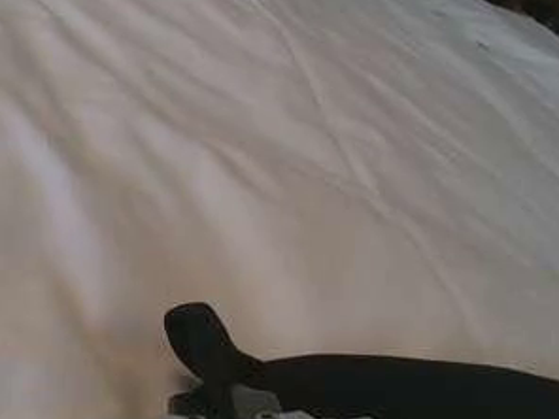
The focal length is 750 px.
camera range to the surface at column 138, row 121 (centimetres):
32.3
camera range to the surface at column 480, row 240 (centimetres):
47.3
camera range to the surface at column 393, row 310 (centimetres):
30.9
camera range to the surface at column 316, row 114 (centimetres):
46.9
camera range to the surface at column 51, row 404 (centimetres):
17.9
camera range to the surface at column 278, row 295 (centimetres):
27.5
